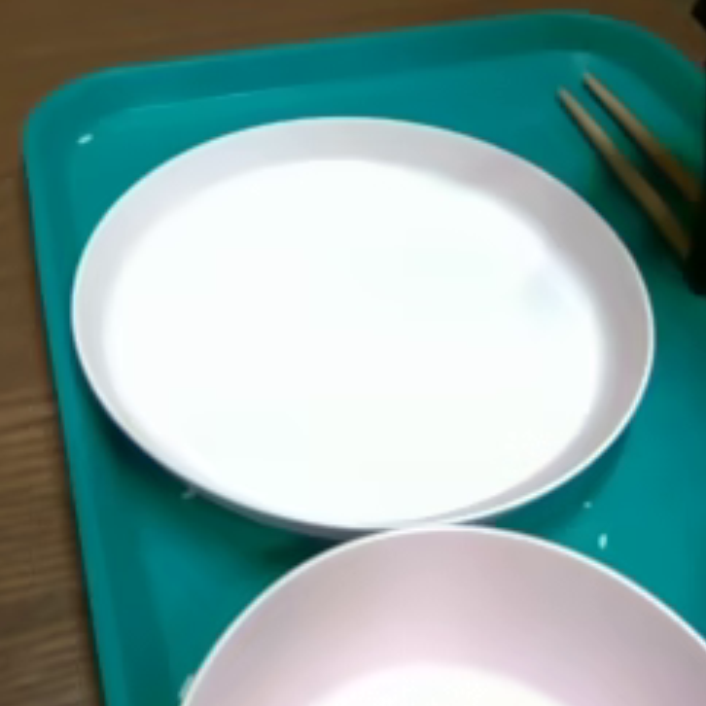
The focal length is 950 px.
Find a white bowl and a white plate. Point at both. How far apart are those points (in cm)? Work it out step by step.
White bowl: at (447, 631), depth ≈ 21.4 cm
White plate: at (363, 313), depth ≈ 32.2 cm
Difference in the image plane ≈ 6.3 cm
Depth difference = 32.2 - 21.4 = 10.8 cm
Straight-line distance = √(difference in the image plane² + depth difference²) = √(6.3² + 10.8²) = 12.5 cm
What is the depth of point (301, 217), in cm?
35.7
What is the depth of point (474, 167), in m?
0.365
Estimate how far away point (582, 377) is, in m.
0.301
